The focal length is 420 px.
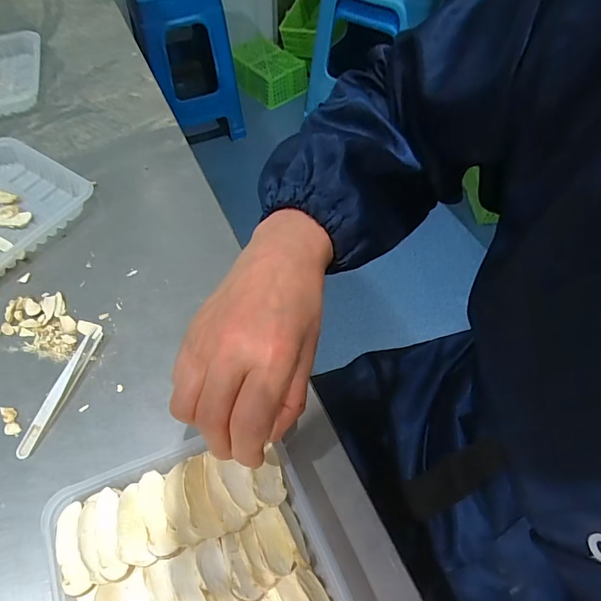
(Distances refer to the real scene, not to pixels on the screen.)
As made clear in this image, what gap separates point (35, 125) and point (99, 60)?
0.137 m

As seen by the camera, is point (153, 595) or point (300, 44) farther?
point (300, 44)

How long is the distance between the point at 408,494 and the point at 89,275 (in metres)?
0.340

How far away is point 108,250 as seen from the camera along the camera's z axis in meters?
0.401

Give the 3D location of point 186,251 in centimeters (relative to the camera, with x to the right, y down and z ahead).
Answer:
(-11.2, -4.3, 40.8)

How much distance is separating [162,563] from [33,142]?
19.26 inches

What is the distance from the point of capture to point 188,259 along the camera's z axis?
1.318ft

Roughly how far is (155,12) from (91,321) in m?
1.184

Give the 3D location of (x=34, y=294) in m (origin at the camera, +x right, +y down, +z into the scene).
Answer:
(-0.243, -0.004, 0.365)

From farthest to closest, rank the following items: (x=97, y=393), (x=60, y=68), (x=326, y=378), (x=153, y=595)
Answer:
(x=60, y=68)
(x=326, y=378)
(x=97, y=393)
(x=153, y=595)

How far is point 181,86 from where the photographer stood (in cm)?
166.1

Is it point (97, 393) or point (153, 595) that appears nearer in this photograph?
point (153, 595)

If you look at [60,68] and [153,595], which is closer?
[153,595]

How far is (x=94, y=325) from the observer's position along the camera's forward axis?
344 millimetres

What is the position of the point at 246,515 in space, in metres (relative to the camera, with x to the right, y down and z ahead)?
(-0.034, 0.132, 0.237)

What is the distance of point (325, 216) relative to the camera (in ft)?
0.889

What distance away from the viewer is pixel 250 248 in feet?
0.873

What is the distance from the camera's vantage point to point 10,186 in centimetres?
44.3

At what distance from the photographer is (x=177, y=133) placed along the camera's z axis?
0.506m

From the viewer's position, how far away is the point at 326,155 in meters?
0.276

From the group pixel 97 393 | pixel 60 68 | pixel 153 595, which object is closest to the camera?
pixel 153 595

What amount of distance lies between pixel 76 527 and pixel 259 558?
0.376 ft

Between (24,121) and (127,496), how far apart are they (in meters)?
0.468
